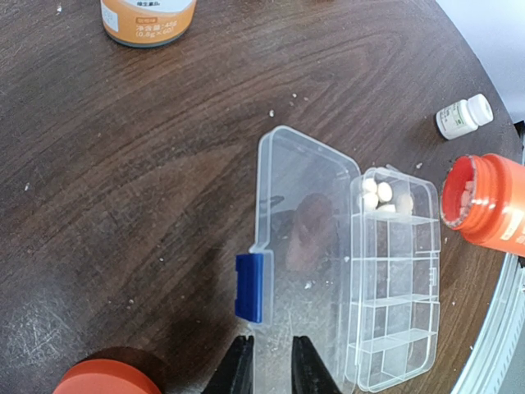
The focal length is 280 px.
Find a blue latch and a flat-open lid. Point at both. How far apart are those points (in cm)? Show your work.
Blue latch: at (248, 264), depth ≈ 9.4 cm
Flat-open lid: at (305, 176), depth ≈ 13.8 cm
Offset across the image ≈ 4.3 cm
Depth offset = 13.8 − 9.4 = 4.4 cm
Total distance = √(offset across the image² + depth offset²) = √(4.3² + 4.4²) = 6.2 cm
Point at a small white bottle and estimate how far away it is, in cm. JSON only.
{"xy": [462, 118], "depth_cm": 19.0}
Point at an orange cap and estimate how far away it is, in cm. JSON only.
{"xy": [104, 377], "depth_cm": 7.8}
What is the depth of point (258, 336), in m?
0.120
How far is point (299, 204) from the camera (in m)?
0.137
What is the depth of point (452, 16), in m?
0.328
